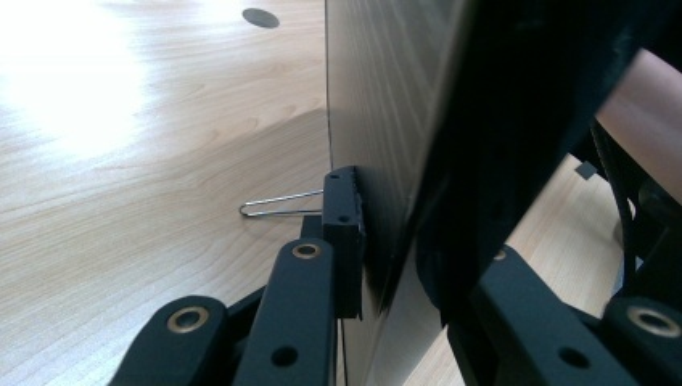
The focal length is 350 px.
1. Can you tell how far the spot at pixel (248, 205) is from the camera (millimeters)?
Roughly 270 mm.
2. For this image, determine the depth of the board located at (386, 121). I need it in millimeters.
It's about 69 mm away.
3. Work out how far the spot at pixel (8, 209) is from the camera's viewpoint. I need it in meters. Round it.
Maybe 0.21 m.
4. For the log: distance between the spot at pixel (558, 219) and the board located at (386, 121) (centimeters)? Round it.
That's roughly 40 cm.
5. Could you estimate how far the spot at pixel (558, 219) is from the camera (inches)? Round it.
15 in, roughly.
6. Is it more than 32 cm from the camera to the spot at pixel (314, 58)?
yes
